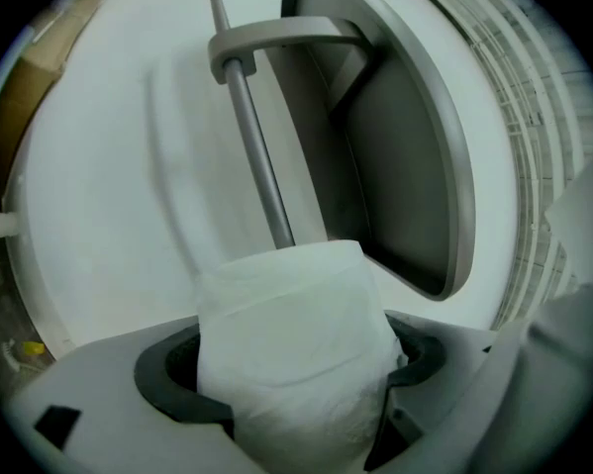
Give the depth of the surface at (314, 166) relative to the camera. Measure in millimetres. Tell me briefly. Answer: Around 120 mm.
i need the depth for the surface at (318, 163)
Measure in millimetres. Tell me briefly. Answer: Estimated at 119 mm.
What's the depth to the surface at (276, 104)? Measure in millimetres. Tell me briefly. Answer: Estimated at 103 mm.
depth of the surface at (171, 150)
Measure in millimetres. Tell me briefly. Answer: Depth: 95 mm.
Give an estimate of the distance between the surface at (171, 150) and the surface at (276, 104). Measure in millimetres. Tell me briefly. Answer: Roughly 97 mm in a straight line.
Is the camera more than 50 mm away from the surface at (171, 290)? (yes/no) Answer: yes
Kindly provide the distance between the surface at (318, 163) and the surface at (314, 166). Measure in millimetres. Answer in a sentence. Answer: I get 4 mm.
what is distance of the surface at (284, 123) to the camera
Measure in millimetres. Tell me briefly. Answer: Close to 110 mm.
